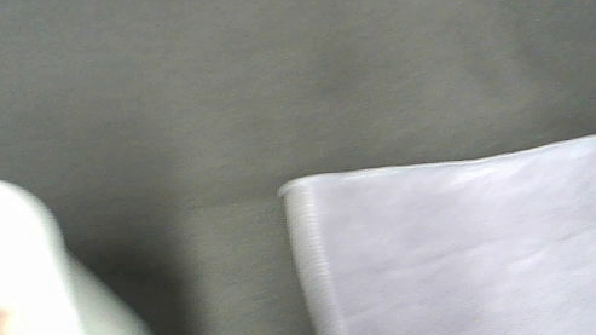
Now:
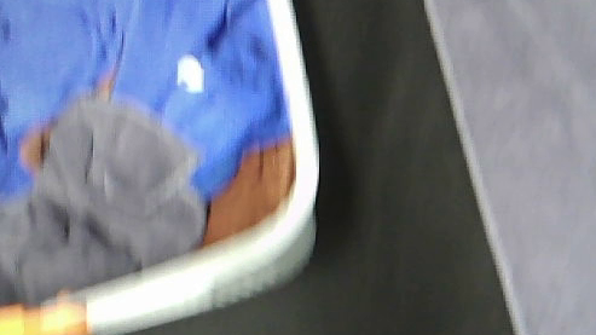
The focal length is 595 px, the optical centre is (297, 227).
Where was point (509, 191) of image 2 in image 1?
out of view
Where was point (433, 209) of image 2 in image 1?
out of view
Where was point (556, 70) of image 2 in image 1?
out of view
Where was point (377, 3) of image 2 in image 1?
out of view
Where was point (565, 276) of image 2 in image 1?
out of view
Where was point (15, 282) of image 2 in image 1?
out of view
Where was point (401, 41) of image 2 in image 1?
out of view
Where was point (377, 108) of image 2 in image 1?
out of view
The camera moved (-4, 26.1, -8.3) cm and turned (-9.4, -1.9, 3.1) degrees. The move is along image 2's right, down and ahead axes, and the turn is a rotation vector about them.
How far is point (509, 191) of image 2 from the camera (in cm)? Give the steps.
Same point in image 1: out of view, so can't triangulate
Depth: about 45.5 cm
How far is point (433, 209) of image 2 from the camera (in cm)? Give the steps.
Same point in image 1: out of view, so can't triangulate
Depth: about 45.8 cm
